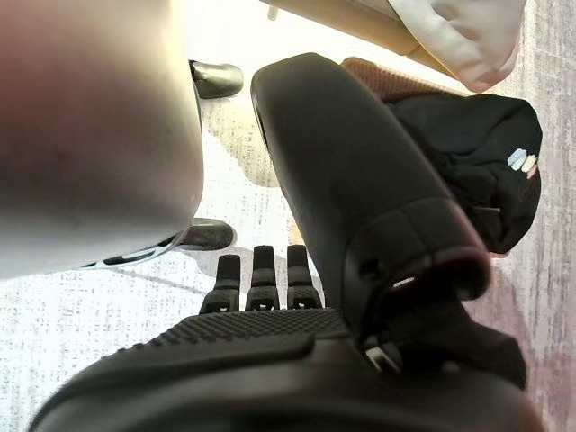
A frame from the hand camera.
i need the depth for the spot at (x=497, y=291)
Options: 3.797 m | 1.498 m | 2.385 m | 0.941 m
0.941 m

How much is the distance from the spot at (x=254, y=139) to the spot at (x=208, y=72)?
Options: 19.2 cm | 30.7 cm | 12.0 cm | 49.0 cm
19.2 cm

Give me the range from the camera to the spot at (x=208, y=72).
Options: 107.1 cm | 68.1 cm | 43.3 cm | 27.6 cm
68.1 cm

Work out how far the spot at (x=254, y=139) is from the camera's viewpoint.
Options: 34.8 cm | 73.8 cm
73.8 cm

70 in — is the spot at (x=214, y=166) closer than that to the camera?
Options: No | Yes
Yes

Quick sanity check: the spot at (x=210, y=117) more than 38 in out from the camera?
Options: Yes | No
No

